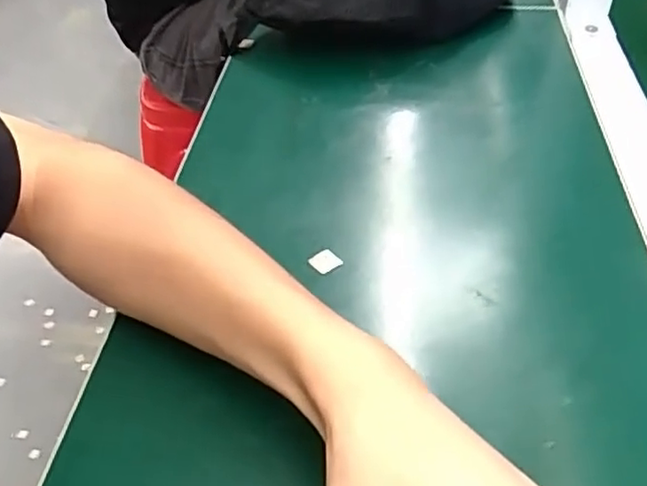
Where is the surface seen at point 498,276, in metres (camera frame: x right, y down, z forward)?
(0.196, 0.038, 0.723)

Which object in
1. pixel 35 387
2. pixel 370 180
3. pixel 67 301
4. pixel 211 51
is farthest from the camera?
pixel 67 301

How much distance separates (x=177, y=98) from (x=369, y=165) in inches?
28.96

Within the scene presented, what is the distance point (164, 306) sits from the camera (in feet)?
1.016

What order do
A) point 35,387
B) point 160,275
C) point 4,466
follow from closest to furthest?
point 160,275 → point 4,466 → point 35,387

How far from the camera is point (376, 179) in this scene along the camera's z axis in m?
0.428

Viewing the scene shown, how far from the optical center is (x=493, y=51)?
59.1cm

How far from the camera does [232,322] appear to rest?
0.903 feet

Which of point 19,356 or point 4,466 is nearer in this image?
point 4,466

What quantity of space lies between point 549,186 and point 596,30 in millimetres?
159

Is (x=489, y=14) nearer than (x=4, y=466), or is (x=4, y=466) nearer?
(x=489, y=14)

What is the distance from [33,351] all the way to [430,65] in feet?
3.416

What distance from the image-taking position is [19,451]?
111.1cm

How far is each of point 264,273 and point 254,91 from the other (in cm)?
29.3

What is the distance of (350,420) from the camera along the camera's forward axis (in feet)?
0.735

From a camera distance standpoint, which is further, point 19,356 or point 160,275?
point 19,356

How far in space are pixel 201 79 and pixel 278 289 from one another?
0.809 m

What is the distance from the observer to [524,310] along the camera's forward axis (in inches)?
29.03

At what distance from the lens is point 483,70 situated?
0.585 metres

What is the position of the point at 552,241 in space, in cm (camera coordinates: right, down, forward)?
(24.7, -0.2, 69.9)

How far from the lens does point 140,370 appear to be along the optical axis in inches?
12.63

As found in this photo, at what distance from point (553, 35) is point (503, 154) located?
117 mm

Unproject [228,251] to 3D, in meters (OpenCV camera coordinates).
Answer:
(-0.044, 0.004, 0.302)
